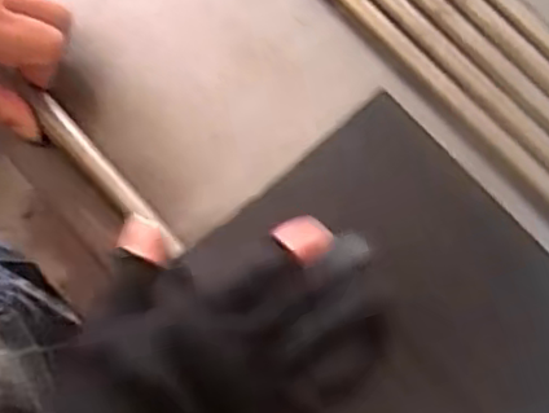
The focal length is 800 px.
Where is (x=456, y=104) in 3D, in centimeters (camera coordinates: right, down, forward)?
(10.6, -5.9, 45.6)

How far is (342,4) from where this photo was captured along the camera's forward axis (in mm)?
483

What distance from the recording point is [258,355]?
40.5cm

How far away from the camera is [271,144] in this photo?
1.586 feet

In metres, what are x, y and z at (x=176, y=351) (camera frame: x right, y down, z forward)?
(-0.046, 0.070, 0.397)

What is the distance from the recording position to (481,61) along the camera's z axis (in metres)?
0.458

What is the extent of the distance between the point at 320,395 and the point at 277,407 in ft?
0.074

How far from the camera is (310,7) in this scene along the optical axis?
491 mm

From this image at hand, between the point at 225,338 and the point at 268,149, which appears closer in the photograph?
the point at 225,338

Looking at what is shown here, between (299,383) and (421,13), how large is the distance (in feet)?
0.734

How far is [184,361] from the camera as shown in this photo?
15.84 inches

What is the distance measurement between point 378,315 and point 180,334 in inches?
4.22

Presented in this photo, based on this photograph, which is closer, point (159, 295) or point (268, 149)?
point (159, 295)

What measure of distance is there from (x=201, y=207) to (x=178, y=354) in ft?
0.362

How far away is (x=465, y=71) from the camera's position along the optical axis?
0.458 meters

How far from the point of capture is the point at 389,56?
474 mm

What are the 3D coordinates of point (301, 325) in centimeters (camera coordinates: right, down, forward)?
(1.4, 6.1, 41.5)

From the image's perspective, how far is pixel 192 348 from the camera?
15.57 inches

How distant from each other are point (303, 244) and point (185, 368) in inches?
3.38

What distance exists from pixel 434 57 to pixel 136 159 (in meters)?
0.193
